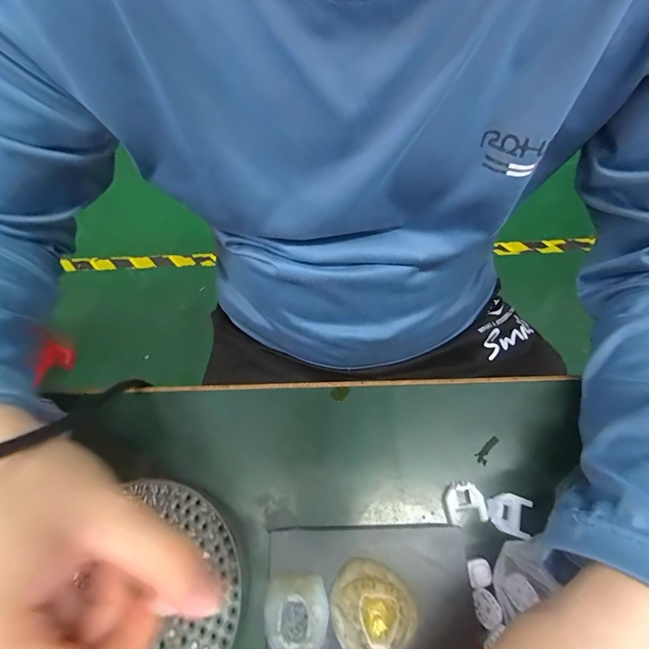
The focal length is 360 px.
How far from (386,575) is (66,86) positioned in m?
0.300

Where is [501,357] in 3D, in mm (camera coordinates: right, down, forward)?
(212, 39, 437)

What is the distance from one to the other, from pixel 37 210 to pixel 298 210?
19.1 cm

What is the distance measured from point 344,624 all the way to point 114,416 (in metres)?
0.219

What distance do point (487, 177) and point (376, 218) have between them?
0.081 meters

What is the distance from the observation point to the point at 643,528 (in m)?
0.135

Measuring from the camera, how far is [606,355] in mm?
230

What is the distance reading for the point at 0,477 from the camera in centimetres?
12.7

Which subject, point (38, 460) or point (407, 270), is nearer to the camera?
point (38, 460)

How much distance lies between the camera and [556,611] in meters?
0.131

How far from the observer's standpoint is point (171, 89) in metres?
0.194

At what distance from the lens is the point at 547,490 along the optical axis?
0.716 ft

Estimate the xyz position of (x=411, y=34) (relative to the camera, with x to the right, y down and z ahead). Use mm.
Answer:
(40, -133, 168)

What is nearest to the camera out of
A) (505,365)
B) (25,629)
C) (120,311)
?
(25,629)

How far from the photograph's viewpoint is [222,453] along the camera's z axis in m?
0.381

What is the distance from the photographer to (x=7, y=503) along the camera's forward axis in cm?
12.4

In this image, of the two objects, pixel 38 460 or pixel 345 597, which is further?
pixel 345 597

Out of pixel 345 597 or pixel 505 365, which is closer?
pixel 345 597

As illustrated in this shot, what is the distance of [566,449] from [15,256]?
39.9 cm

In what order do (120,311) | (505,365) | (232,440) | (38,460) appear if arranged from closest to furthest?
(38,460), (232,440), (505,365), (120,311)

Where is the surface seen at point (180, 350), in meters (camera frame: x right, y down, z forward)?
(-0.445, 0.079, 1.108)

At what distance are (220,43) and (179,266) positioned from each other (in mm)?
1158

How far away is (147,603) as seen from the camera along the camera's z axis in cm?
14.8
